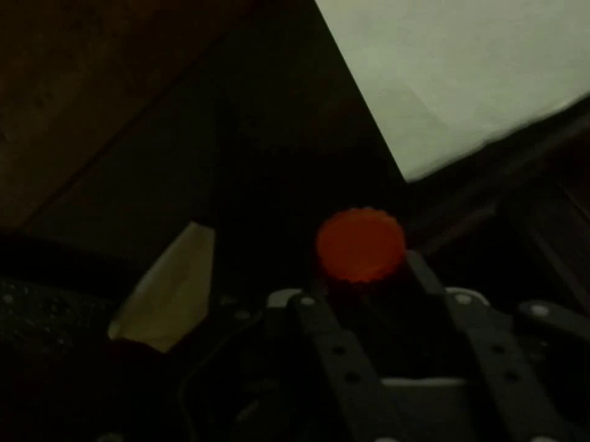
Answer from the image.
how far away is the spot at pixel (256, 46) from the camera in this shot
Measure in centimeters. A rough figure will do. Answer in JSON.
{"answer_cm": 30}
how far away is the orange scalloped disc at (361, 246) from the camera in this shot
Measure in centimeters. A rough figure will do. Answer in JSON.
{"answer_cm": 16}
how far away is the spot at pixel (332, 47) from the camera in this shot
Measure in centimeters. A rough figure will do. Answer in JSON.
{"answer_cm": 30}
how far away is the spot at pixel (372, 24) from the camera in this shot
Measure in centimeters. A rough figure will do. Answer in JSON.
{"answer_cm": 29}
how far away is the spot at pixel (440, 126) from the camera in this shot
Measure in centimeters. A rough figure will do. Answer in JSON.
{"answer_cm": 34}
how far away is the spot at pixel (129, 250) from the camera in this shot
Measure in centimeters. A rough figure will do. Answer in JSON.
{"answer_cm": 40}
